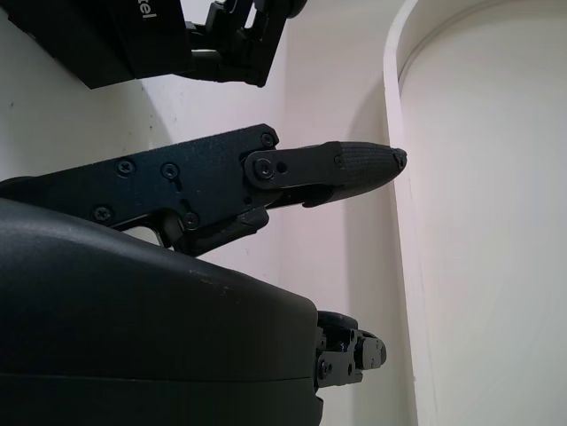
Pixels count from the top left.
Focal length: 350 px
Of point (327, 66) and point (490, 386), the one farther from the camera is point (327, 66).
Measured from the camera, point (132, 90) is 11.3 inches away.
The estimated depth of point (333, 111) from the camera is 44.0 inches.
For point (375, 137) versus point (178, 107), the deeper object is point (375, 137).
